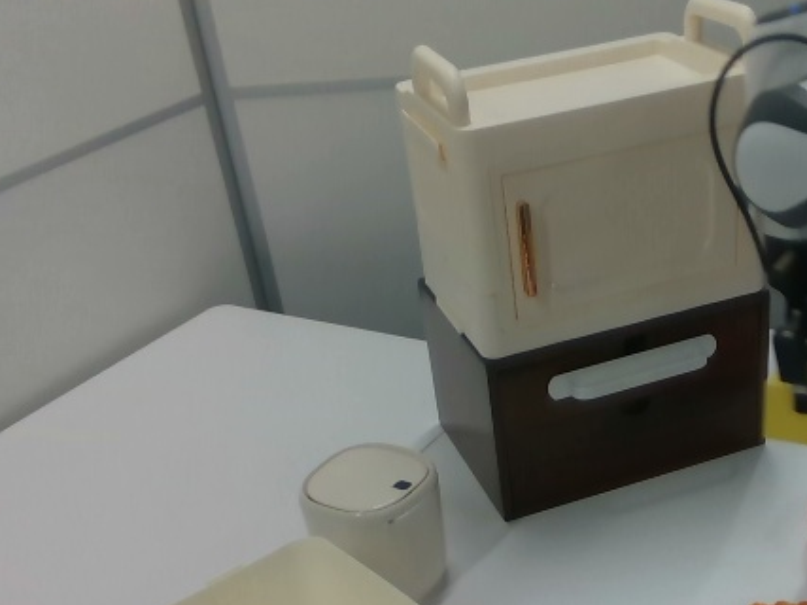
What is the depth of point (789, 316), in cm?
103.1
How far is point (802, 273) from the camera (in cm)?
100.7
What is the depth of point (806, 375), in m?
1.035
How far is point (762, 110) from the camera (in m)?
0.841
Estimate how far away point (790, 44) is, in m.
0.904
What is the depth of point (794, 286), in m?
1.017
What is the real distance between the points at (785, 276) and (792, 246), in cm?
2.7
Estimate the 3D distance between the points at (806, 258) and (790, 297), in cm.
4.1
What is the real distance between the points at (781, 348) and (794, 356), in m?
0.013
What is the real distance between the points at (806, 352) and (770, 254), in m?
0.093
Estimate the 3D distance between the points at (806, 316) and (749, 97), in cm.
19.7
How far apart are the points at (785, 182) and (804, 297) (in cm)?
20.1
